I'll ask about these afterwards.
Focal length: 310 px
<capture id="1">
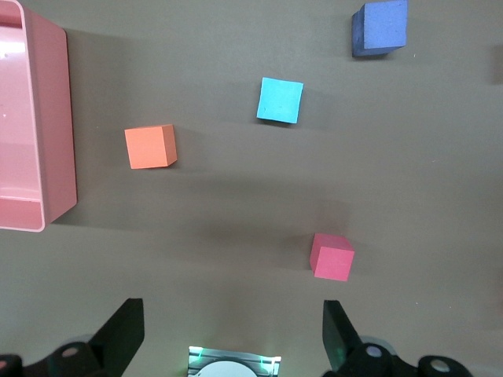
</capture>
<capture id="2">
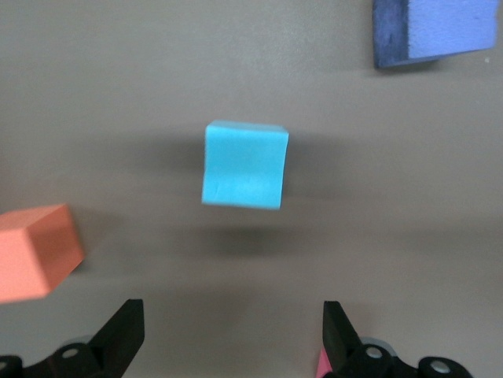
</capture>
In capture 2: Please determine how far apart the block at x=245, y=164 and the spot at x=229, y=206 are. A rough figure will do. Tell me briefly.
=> 8 cm
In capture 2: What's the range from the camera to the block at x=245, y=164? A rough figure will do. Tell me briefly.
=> 23 cm, roughly.
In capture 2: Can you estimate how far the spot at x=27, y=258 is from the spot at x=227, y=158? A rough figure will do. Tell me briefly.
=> ~18 cm
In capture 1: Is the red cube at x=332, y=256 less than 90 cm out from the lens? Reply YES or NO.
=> YES.
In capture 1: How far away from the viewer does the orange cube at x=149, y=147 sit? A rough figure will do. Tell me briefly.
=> Roughly 47 cm from the viewpoint.
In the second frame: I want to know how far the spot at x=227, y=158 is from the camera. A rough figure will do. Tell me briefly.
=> 23 cm.
